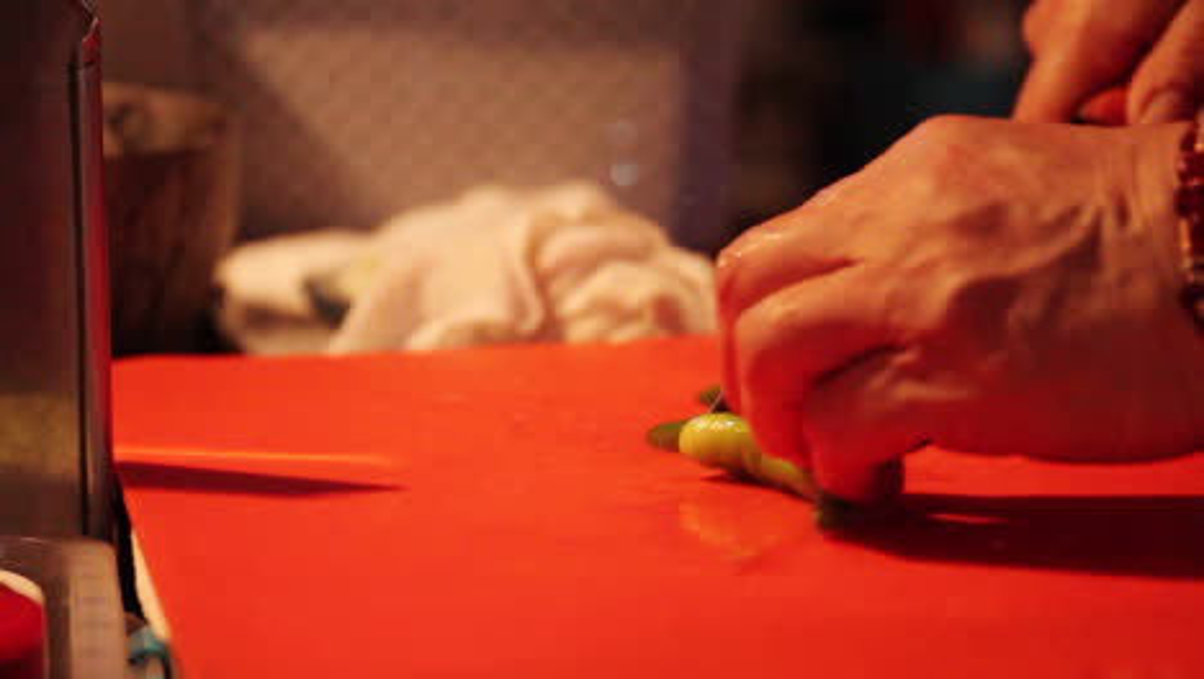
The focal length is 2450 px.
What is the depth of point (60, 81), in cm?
85.4
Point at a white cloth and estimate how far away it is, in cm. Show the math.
Location: (477, 276)
Edges: (225, 291), (708, 266)
Apparent span = sqrt((708 - 225)^2 + (291 - 266)^2) = 484 px
True span: about 29.0 cm
Depth = focal length * true span / apparent span = 2450 * 29.0 / 484 = 146.8 cm
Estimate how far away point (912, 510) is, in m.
0.92
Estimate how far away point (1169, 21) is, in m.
1.14
